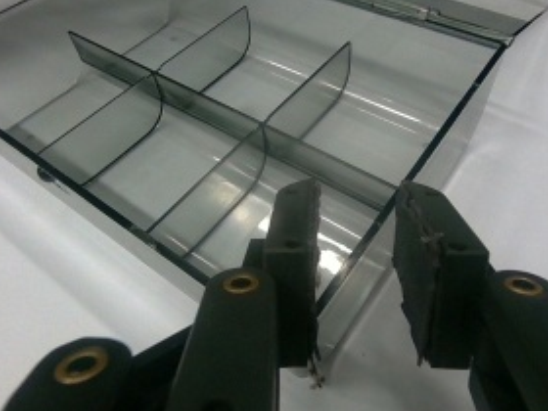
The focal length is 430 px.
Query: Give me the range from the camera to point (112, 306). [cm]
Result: 14.8 centimeters.
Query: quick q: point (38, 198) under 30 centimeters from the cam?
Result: Yes.
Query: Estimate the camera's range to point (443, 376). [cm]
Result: I'd estimate 12.0 centimeters.
